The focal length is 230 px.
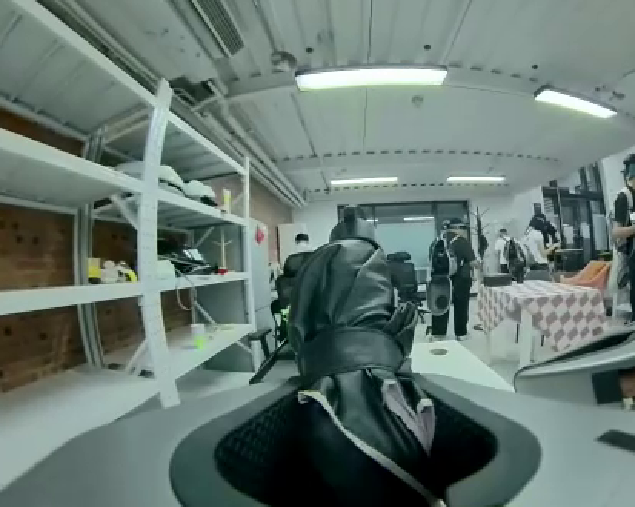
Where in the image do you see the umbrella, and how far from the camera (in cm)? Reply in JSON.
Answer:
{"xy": [351, 328], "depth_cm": 10.0}

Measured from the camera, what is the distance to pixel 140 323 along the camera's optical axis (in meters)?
1.47

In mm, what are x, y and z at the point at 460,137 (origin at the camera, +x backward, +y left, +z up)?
(-2953, -2134, 1824)

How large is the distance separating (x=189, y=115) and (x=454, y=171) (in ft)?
14.76

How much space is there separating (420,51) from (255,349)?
9.850ft

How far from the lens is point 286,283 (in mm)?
1802

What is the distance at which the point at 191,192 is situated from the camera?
4.569 ft

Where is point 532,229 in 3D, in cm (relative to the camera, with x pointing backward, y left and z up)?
(-237.7, -290.9, 36.2)

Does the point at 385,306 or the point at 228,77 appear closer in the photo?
the point at 385,306

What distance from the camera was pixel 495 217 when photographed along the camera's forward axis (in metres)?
4.60

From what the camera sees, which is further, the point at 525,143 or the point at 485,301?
the point at 525,143

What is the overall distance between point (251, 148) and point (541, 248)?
3.94m

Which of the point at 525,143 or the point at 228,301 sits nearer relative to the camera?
the point at 228,301

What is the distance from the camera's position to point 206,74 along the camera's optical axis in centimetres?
150.9

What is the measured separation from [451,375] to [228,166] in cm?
191.0

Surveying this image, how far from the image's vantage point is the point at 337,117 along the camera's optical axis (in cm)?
270.8

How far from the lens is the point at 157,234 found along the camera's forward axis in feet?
5.43

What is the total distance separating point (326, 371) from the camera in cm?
9.1
